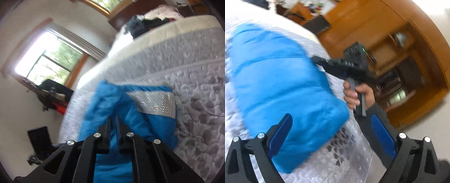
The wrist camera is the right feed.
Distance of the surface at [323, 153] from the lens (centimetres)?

about 23.1 centimetres

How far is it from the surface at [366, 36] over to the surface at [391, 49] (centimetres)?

about 51.1 centimetres

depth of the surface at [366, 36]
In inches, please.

about 52.6 inches

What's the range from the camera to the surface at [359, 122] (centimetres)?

about 25.0 centimetres

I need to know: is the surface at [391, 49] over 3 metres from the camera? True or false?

false

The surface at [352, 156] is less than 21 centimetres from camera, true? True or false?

false

